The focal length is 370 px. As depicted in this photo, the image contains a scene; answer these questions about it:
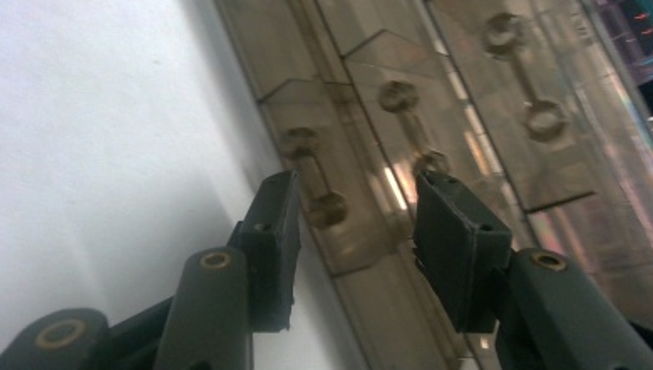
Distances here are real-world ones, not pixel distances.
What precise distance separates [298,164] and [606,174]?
0.288 ft

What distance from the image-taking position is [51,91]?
89 mm

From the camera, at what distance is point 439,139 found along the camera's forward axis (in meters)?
0.115

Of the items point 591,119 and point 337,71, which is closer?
point 591,119

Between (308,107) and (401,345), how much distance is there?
0.084 metres

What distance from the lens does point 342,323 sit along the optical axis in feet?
0.437

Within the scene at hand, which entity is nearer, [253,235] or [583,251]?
[253,235]

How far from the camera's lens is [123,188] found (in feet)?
0.311

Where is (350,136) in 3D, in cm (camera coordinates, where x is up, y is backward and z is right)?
(1.5, -11.2, 0.8)

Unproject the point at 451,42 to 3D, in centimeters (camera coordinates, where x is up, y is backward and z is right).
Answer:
(4.2, -10.8, 3.7)

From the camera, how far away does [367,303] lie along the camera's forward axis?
0.123m

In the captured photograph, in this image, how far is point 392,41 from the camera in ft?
0.386

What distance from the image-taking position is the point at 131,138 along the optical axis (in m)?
0.101

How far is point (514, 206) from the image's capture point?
108 mm

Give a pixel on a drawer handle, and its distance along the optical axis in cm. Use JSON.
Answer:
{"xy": [315, 176], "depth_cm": 11.9}

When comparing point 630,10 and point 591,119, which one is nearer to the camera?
point 591,119

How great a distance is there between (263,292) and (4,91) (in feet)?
0.246
